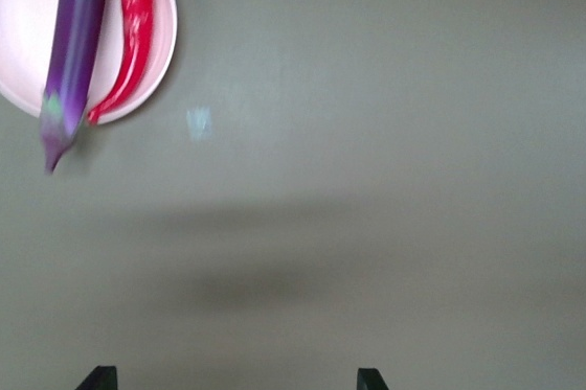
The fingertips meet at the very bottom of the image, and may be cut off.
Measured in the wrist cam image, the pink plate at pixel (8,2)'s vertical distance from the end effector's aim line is 25.8 centimeters up.
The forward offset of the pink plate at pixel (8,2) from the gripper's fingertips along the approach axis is 25.6 centimeters.
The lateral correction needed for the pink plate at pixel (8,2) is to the left.
